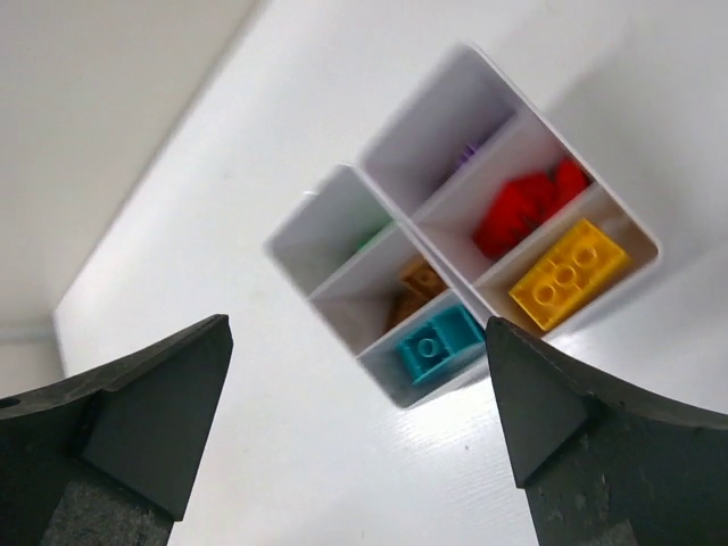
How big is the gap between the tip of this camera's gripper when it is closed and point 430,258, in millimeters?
140

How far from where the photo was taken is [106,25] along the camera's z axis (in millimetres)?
494

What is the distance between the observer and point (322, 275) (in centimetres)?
35.7

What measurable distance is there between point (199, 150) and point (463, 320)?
1.561 ft

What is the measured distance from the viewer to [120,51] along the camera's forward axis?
523mm

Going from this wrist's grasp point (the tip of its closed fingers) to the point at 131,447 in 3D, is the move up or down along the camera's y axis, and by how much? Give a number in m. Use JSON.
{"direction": "down", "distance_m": 0.017}

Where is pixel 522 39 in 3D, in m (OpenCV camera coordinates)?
(0.120, -0.187, 0.359)

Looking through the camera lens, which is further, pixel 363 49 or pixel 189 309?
pixel 189 309

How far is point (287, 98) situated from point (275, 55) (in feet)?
0.21

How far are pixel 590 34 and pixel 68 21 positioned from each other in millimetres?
517

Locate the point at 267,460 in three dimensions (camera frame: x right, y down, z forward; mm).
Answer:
(-120, 214, 500)

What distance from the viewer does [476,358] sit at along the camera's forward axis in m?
0.30

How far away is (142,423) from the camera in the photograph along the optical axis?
95 mm

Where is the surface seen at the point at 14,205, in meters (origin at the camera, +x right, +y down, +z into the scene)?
(-0.518, -0.093, 0.635)

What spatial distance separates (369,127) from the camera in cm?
44.5

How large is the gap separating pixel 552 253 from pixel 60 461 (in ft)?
0.85

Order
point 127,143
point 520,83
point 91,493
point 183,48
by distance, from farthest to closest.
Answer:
1. point 127,143
2. point 183,48
3. point 520,83
4. point 91,493

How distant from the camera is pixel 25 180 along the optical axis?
608 mm

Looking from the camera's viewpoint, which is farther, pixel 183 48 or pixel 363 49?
pixel 183 48

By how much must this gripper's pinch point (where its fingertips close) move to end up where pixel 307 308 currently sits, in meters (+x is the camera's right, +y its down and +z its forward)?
(-0.065, 0.023, 0.331)

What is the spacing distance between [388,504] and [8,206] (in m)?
0.66

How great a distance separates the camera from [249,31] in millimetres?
568

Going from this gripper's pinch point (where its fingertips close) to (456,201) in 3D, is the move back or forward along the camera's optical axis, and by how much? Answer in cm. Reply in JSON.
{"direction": "forward", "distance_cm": 13.5}

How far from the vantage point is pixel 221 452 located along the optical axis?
54.8 cm

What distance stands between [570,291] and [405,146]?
0.14 meters

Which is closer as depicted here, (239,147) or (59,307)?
(239,147)

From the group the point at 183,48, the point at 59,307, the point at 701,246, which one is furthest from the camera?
the point at 59,307
